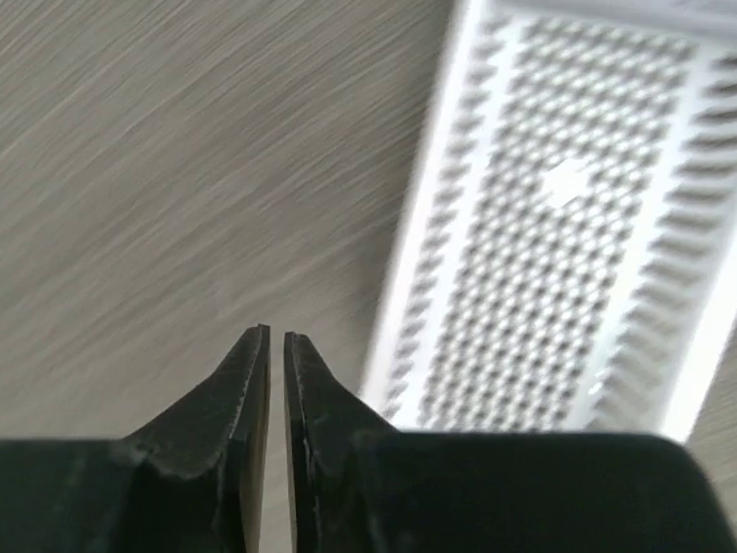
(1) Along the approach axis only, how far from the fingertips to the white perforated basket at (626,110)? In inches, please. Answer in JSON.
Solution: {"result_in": 4.0}
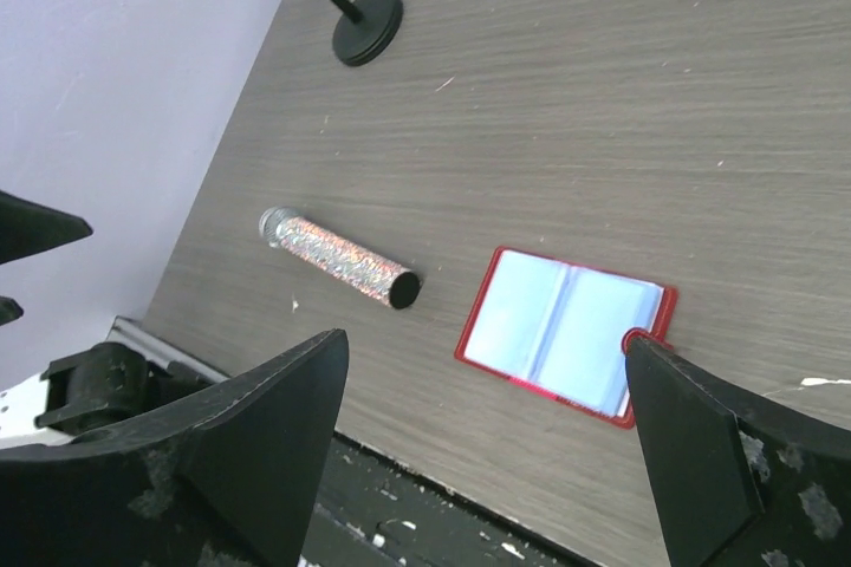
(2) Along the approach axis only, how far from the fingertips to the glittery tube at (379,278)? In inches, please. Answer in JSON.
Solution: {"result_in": 8.4}
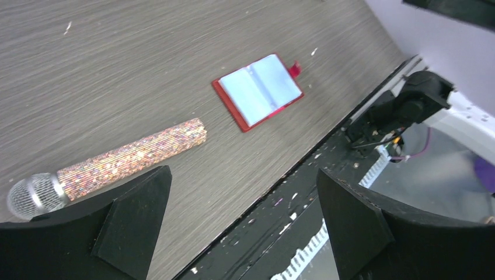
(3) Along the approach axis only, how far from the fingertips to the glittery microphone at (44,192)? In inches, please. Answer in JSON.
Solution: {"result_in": 1.8}
